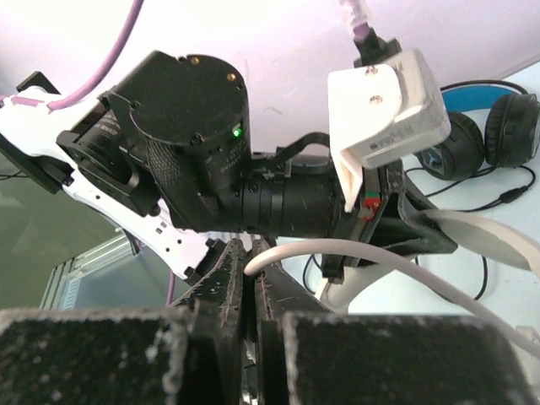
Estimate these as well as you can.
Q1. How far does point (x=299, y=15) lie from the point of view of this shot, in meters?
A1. 0.608 meters

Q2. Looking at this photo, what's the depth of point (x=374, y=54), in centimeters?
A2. 17.1 centimeters

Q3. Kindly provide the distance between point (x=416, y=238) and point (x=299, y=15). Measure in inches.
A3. 19.3 inches

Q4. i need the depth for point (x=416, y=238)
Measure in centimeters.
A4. 25.8 centimeters

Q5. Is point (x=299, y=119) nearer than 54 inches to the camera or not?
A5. yes

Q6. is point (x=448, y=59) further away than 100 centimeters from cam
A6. no

